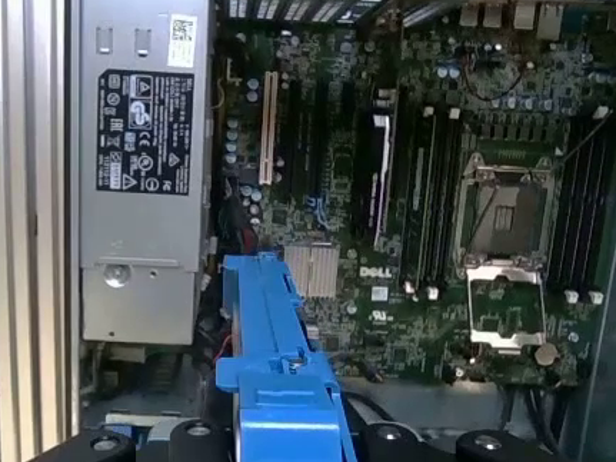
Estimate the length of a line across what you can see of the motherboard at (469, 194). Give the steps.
Physical size ≈ 31.9 cm
Endpoints: (224, 188), (614, 198)
Size in the image = sqrt((614 - 224)^2 + (198 - 188)^2) = 390 px
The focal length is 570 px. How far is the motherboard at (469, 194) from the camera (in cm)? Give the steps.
Distance from the camera = focal length * physical size / size in the image = 570 * 31.9 / 390 = 46.6 cm
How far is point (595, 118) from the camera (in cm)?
44.0
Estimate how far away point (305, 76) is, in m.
0.443
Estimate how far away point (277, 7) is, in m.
0.386
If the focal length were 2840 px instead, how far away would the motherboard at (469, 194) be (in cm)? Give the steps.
Distance from the camera = focal length * physical size / size in the image = 2840 * 31.9 / 390 = 232.3 cm
